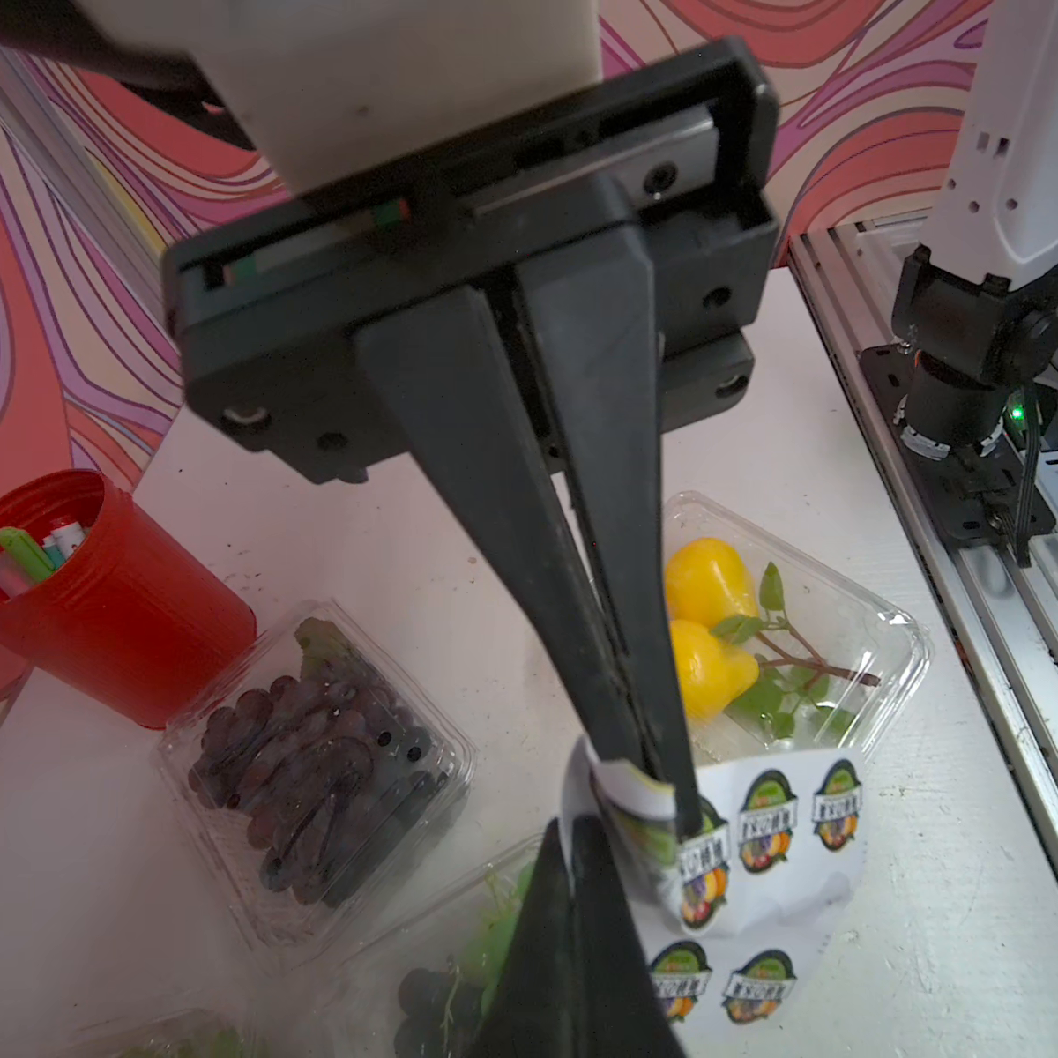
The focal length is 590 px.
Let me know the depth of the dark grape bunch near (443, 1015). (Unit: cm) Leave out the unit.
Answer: 27.5
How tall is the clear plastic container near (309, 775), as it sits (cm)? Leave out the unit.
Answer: 7.2
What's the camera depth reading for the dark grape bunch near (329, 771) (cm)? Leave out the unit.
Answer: 32.0
